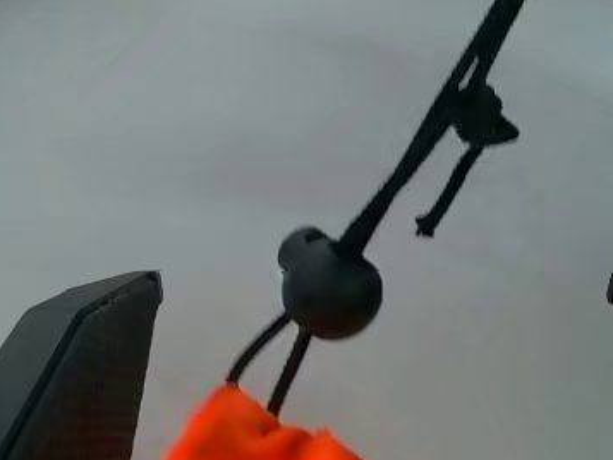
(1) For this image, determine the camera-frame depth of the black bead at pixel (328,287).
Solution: 4.7 inches
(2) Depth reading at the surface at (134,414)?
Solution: 3.6 inches
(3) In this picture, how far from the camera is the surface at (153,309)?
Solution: 4.2 inches
